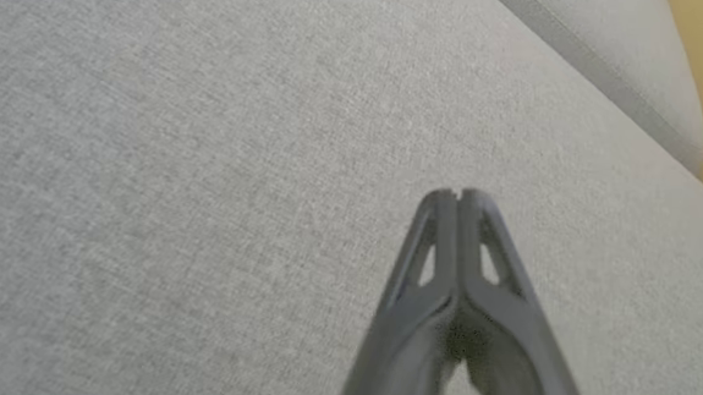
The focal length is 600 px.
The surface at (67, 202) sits 6.8 in from the camera.
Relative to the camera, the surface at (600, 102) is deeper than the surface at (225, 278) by 9.9 in.
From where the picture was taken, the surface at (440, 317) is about 3.0 in away.
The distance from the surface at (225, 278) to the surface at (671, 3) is 44.1 in.
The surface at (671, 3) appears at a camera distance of 40.2 in.
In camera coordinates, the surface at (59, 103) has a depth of 7.3 in.
